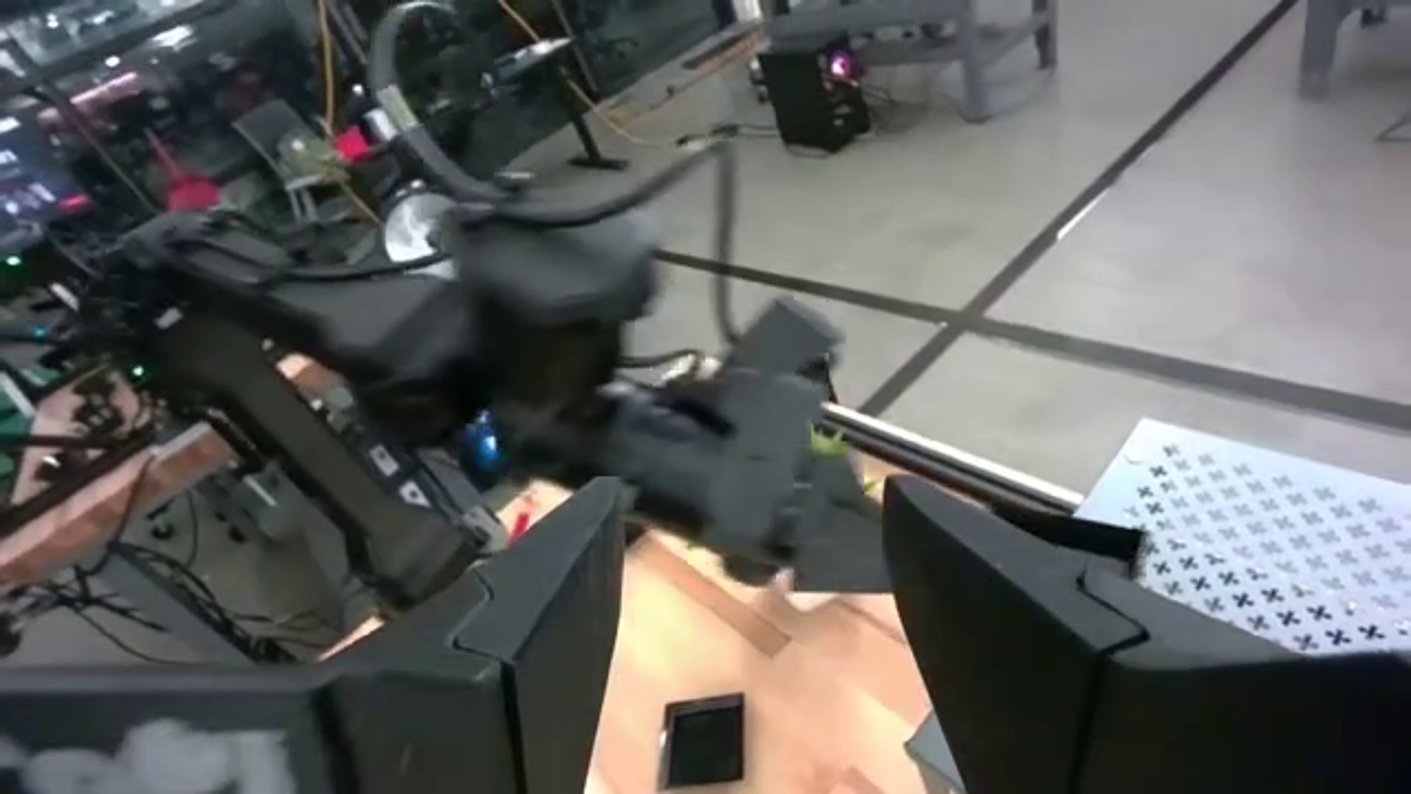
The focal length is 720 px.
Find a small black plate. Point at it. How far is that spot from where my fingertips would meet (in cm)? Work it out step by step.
Where the fingertips would meet: at (772, 513), depth ≈ 10.9 cm
Small black plate: at (702, 748), depth ≈ 50.4 cm
Ahead = object depth − fingertip depth = 50.4 − 10.9 = 39.5 cm
Right of the fingertips ≈ -1.0 cm
Down from the fingertips ≈ 23.3 cm
Total distance = √(ahead² + right² + down²) = √(39.5² + (-1.0)² + 23.3²) = 45.9 cm
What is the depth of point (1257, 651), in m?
0.06
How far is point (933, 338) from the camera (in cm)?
213.9
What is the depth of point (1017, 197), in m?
2.57
